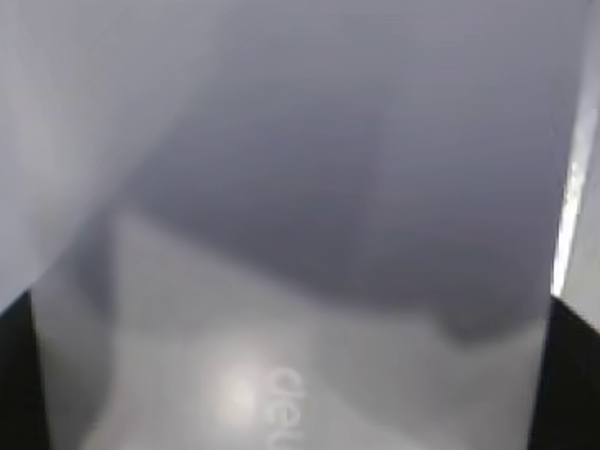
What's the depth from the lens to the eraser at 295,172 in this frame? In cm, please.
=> 9.2 centimeters.
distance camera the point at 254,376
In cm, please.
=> 10.2 centimeters.
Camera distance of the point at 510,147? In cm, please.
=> 9.1 centimeters.
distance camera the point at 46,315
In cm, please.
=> 9.9 centimeters.
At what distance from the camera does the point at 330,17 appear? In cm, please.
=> 8.5 centimeters.
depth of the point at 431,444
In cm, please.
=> 10.5 centimeters.
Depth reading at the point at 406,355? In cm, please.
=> 10.0 centimeters.
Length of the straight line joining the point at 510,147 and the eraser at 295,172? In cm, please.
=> 2.4 centimeters.
